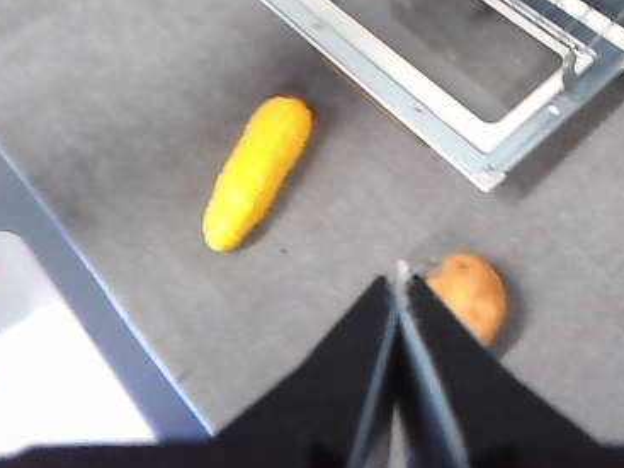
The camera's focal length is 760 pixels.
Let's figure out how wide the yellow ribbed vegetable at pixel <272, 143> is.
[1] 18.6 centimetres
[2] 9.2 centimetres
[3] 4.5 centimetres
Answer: 3
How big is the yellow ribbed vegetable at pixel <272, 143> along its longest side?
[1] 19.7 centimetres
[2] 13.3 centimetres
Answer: 2
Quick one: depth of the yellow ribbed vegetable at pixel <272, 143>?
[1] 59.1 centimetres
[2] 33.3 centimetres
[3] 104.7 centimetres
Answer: 1
